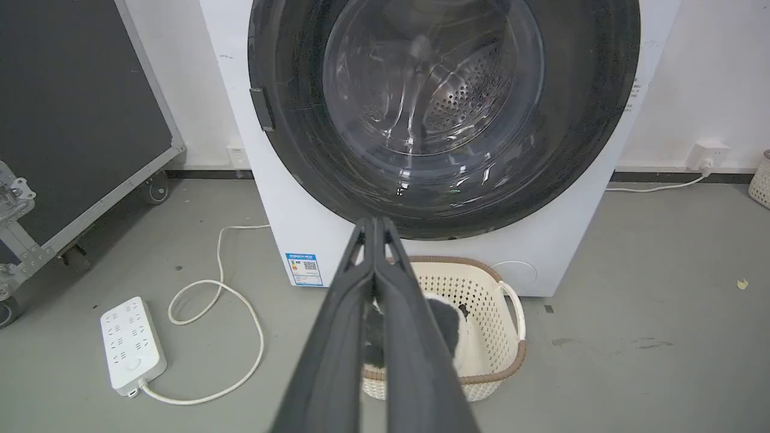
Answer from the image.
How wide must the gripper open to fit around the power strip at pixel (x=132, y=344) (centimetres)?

Roughly 10.8cm.

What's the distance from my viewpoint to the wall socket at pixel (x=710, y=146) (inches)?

The camera is 35.6in from the wall socket at pixel (x=710, y=146).

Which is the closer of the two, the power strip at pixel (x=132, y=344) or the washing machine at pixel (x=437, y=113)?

I'd say the washing machine.

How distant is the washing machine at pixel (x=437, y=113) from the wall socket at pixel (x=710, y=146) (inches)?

42.6in or so.

